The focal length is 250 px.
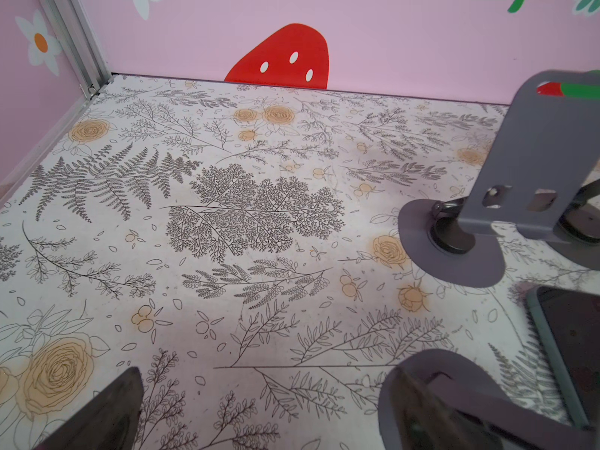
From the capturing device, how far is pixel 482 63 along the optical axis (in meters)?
0.40

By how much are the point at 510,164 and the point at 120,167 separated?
1.001 feet

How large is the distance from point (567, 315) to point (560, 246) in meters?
0.07

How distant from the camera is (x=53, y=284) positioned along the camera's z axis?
157mm

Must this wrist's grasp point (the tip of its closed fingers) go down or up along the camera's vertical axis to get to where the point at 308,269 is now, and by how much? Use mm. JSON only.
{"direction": "up", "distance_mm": 23}

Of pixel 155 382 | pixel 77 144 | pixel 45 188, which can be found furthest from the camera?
pixel 77 144

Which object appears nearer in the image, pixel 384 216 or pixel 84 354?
pixel 84 354

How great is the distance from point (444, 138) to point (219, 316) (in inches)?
12.40

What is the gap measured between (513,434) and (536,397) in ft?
0.28

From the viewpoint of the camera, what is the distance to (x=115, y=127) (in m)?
0.27

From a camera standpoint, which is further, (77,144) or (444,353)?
(77,144)

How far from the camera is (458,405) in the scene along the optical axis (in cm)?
13.2

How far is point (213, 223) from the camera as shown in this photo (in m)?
0.21

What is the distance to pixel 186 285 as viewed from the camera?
0.564 ft

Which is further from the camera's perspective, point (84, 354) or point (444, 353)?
point (444, 353)

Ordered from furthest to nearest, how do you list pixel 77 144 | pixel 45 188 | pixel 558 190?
pixel 77 144 > pixel 45 188 > pixel 558 190

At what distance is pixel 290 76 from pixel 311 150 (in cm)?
17.4

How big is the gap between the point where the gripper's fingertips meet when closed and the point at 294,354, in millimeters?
71

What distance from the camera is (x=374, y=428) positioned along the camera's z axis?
0.465ft

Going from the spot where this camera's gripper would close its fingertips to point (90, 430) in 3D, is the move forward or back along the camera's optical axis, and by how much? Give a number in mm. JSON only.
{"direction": "back", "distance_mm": 34}

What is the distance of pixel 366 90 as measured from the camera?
0.41 metres

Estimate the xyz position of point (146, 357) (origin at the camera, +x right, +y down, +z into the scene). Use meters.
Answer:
(-0.095, 0.076, 0.142)

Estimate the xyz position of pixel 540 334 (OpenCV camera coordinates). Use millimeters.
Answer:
(160, 69, 189)

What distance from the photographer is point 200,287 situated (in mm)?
173

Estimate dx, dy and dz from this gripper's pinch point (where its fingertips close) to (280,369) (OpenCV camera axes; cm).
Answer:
(0.0, 2.8, 6.0)

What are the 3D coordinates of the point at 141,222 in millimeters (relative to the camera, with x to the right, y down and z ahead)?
(-135, -1, 198)

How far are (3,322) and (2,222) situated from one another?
90 mm
